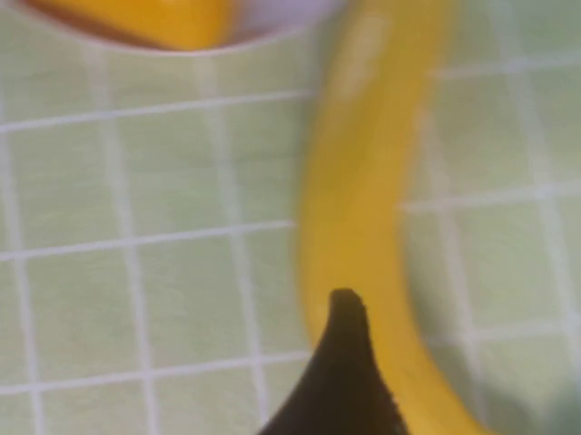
Question: how far away is the spot at (221,113) from the camera in this shot
Answer: Around 0.21 meters.

Question: Has the spot at (239,391) got more than 0.3 meters of space between it and the camera? (yes/no)
Answer: No.

Question: Would you say the yellow skin at (363,227) sits under 0.09 meters away from the camera? (yes/no)
Answer: No.

Question: what is the distance from camera to the spot at (526,96) minus the distance to the spot at (354,395)
Answer: Around 0.14 meters.

Question: Is the gap between the camera and the spot at (176,290) smaller than 0.15 meters? (yes/no)
Answer: No.

Question: What's the distance to the spot at (405,312) from the camera position?
Answer: Around 0.21 meters.

